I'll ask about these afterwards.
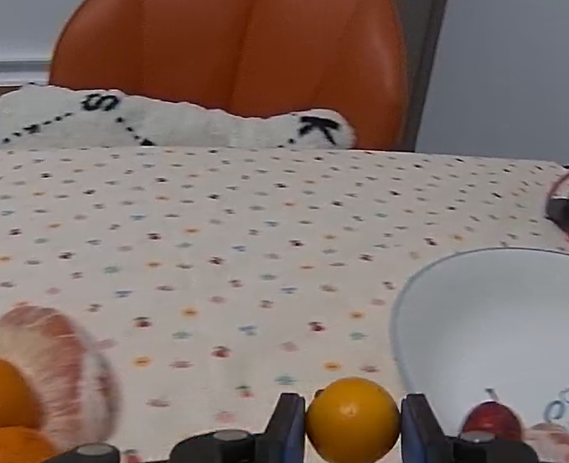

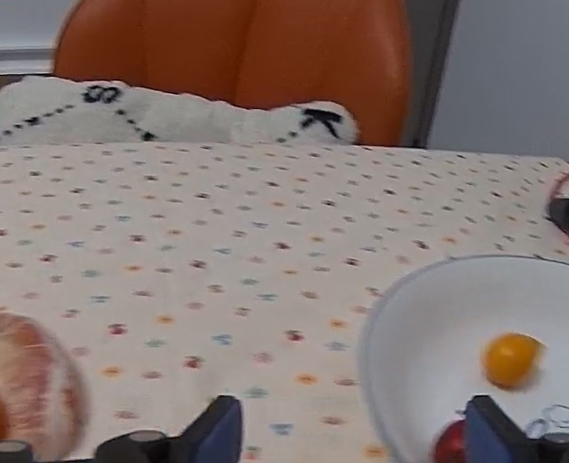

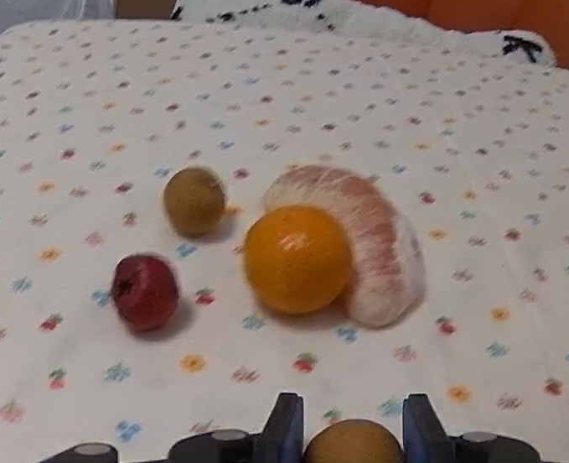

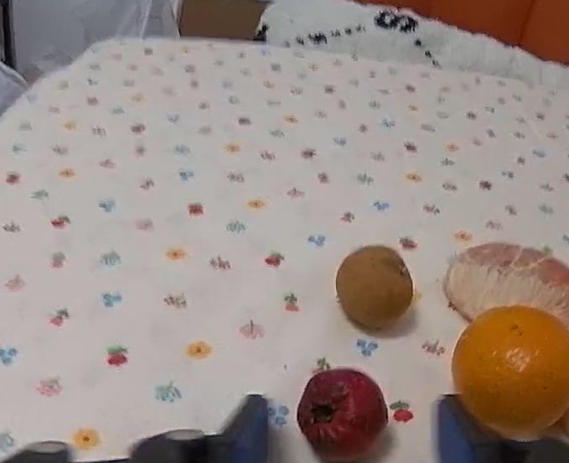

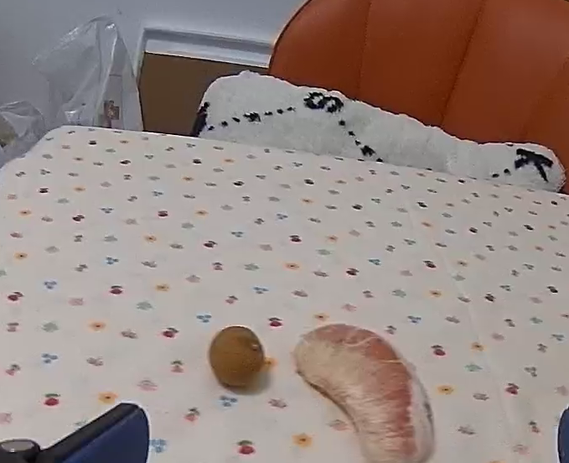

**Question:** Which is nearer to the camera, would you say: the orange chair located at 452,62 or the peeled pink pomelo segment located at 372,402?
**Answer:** the peeled pink pomelo segment

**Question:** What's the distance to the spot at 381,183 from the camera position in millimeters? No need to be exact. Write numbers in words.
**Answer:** four hundred ninety-seven millimetres

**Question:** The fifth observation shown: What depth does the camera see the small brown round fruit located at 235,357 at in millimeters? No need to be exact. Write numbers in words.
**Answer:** two hundred seventy-five millimetres

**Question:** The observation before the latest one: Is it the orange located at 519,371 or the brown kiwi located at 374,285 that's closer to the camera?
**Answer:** the orange

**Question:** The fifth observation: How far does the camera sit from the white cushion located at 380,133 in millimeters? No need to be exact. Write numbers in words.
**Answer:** seven hundred sixty-four millimetres

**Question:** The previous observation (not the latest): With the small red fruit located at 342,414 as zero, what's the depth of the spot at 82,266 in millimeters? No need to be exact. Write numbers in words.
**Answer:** sixty-seven millimetres

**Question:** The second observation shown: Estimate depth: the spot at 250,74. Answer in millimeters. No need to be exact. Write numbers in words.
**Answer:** eight hundred twenty-two millimetres

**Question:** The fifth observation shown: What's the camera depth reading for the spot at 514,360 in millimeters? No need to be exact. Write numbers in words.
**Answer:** three hundred twenty-one millimetres

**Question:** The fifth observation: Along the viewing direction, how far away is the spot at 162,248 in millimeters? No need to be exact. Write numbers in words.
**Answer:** three hundred seventy-four millimetres

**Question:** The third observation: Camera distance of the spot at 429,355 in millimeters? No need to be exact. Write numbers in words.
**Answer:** two hundred eleven millimetres

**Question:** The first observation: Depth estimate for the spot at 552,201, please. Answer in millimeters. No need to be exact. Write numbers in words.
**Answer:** five hundred four millimetres

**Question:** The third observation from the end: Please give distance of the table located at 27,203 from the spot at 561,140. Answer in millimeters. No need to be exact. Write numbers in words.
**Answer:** three hundred sixteen millimetres

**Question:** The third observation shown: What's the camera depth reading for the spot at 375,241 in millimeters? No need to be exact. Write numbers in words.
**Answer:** two hundred thirty-five millimetres

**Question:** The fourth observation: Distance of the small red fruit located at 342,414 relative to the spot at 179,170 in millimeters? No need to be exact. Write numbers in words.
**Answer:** one hundred sixty millimetres

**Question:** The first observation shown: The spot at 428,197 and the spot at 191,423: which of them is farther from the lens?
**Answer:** the spot at 428,197

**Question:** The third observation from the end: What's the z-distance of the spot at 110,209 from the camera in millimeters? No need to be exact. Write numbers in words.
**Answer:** two hundred sixty-three millimetres

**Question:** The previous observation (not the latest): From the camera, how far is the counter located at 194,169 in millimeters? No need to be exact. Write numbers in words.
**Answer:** two hundred eighty-four millimetres

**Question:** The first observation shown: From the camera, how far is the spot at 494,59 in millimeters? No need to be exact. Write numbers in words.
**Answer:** one thousand five hundred eleven millimetres

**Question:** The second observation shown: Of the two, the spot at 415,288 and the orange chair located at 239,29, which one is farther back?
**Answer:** the orange chair located at 239,29

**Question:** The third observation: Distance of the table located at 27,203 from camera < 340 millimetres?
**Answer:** yes

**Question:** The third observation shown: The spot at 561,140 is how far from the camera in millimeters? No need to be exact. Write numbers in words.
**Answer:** three hundred seventy-three millimetres

